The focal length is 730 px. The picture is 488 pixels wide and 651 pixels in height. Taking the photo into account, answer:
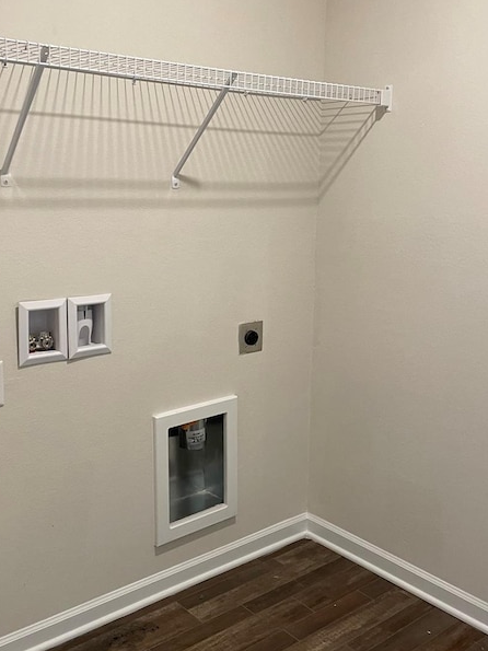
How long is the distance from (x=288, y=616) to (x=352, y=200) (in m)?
1.49

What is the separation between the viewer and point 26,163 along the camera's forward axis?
2.05 meters

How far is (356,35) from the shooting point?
2.65m

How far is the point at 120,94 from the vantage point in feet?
7.27

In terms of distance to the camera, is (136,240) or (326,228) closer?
(136,240)

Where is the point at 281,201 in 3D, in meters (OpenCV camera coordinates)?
(0.14, -0.46, 2.74)

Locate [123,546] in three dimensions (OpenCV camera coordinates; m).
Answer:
(-0.41, 0.75, 2.49)

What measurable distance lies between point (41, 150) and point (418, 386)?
148cm

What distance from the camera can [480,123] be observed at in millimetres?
2299

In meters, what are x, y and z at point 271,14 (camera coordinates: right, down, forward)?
(0.10, -1.09, 2.56)

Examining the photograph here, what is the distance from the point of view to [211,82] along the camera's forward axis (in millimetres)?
2398

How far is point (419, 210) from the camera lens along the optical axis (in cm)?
251

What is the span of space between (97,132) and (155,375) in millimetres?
811

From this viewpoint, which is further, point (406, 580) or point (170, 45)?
point (406, 580)

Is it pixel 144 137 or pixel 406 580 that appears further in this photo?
pixel 406 580

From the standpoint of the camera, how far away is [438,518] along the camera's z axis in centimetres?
259

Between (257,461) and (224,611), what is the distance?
22.5 inches

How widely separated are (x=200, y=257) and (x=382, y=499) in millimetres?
1141

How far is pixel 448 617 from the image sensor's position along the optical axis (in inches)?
99.8

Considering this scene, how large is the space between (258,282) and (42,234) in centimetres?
89

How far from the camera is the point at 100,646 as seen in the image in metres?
2.34
